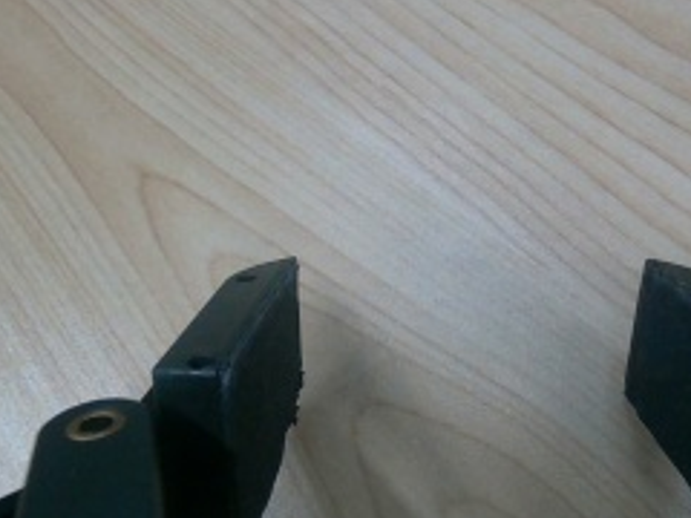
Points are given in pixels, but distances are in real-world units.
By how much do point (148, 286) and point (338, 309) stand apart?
0.135 ft

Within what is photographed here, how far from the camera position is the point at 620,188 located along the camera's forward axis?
127 mm

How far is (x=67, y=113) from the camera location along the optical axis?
167mm

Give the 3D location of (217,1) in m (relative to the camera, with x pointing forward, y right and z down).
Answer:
(0.184, -0.036, -0.073)

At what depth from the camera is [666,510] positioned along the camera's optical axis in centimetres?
9.4

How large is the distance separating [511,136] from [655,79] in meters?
0.038

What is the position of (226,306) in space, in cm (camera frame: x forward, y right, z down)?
(8.3, -1.5, 0.6)

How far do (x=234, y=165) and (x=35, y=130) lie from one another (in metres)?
0.056

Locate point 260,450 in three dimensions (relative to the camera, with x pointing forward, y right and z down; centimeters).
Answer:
(7.9, -1.0, 2.4)

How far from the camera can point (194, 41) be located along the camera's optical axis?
17.5 centimetres

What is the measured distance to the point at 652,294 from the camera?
8.4cm

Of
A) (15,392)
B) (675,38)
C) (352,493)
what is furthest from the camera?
(675,38)

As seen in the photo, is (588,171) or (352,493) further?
(588,171)

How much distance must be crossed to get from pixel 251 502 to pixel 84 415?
0.071 ft

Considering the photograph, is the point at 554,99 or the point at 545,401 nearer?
the point at 545,401

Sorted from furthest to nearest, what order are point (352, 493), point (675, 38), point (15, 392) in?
point (675, 38) → point (15, 392) → point (352, 493)

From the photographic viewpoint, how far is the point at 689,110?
13.5cm

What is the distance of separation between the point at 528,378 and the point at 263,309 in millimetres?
53

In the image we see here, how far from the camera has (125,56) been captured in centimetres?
17.7

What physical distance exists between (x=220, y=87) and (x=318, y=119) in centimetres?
2.9

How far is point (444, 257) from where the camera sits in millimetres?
125

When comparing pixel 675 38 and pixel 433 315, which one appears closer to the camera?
pixel 433 315

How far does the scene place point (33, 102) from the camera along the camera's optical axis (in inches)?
6.77
